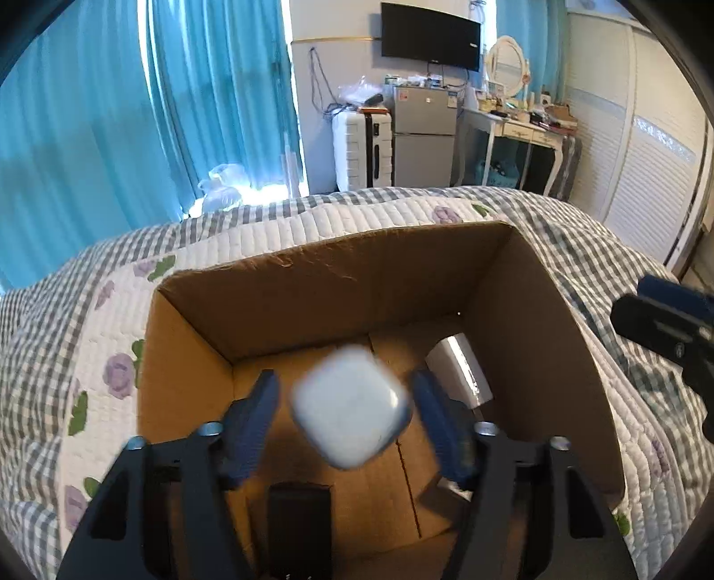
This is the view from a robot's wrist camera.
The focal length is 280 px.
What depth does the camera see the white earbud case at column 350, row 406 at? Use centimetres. I'd estimate 9.3 centimetres.
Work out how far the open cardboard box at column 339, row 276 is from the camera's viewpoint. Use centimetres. It's roughly 15.4 centimetres from the lens.
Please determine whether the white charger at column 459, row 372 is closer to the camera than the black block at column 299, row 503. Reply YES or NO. NO
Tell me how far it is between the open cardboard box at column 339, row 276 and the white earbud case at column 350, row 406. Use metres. Somewhere around 0.080 metres.
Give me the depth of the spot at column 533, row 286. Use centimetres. Maybe 13.9 centimetres.
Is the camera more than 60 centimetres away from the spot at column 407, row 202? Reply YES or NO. NO
